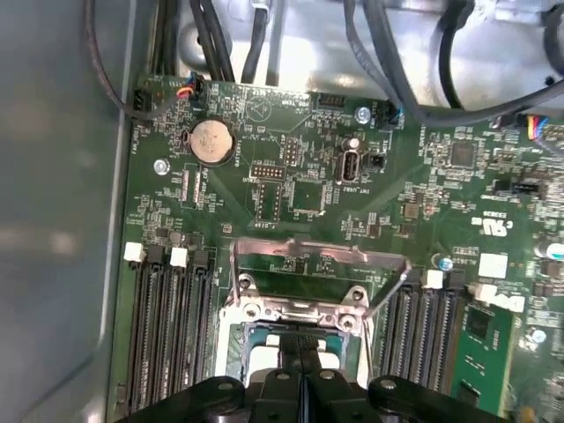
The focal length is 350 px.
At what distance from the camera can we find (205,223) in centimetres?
17.1

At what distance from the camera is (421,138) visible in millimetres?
171

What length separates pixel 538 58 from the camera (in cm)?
18.3

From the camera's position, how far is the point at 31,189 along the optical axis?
0.355 ft

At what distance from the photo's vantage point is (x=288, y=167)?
171mm

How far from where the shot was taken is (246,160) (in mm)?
170

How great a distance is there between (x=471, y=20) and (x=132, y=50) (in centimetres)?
17.3

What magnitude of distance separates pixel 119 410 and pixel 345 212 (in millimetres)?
149

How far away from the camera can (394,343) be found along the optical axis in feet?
0.564

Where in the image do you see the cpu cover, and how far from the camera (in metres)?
(300, 309), 0.167 metres

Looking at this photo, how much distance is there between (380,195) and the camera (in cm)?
17.1

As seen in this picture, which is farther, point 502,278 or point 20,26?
point 502,278

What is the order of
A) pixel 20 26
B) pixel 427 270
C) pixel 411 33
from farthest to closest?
pixel 411 33, pixel 427 270, pixel 20 26

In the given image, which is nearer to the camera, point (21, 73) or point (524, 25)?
point (21, 73)

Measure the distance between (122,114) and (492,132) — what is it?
0.584 ft

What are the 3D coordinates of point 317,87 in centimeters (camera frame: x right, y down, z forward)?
(2.0, -6.7, 18.2)

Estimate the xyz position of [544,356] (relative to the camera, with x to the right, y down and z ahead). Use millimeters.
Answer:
(134, 71, 175)

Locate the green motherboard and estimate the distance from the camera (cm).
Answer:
(300, 189), 17.1 cm

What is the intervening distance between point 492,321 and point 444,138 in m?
0.087
